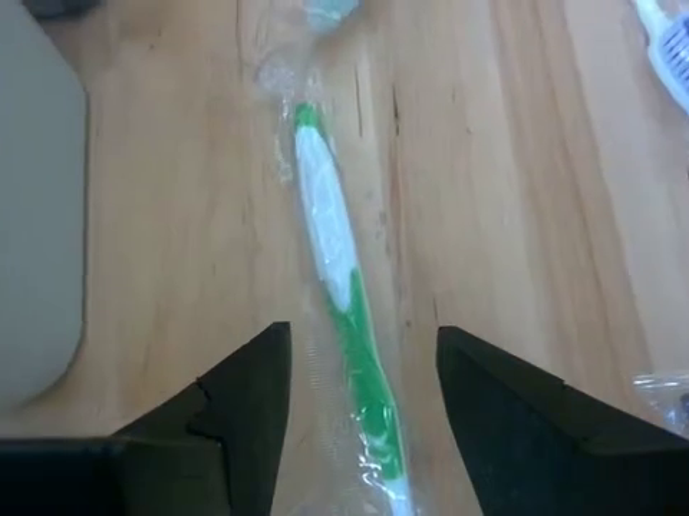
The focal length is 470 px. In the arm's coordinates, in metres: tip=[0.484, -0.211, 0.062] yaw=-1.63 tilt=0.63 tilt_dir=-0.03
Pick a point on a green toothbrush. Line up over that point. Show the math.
Green toothbrush: at (340, 308)
Going straight down, the gripper lands at: (359, 355)
Gap right in the picture ≈ -0.005 m
Gap up in the picture ≈ 0.014 m
Picture right, in the arm's axes = (cos(yaw), sin(yaw)) = (cos(-1.63), sin(-1.63)) = (-0.059, -0.998)
Picture up, in the arm's axes = (-sin(yaw), cos(yaw)) = (0.998, -0.059)
Move = gap right · picture right + gap up · picture up = -0.005 · (-0.059, -0.998) + 0.014 · (0.998, -0.059) = (0.014, 0.004) m
Goal = tip + move = (0.484, -0.211) + (0.014, 0.004) = (0.498, -0.207) m
Length of the move = √(0.014² + 0.004²) = 0.015 m
Lined up before the move (within 0.02 m)? 0.015 < 0.02, so yes
